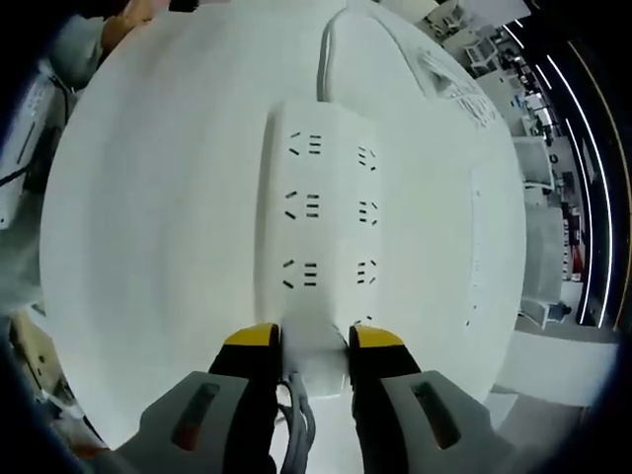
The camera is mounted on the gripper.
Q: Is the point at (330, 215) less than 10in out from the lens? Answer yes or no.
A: yes
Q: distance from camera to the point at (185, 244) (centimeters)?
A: 13.1cm
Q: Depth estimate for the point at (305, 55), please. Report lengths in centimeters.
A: 16.9cm
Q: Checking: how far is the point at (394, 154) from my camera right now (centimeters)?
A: 20.5cm
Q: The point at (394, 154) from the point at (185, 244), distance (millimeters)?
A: 217mm
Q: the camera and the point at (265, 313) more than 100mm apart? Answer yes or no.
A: yes
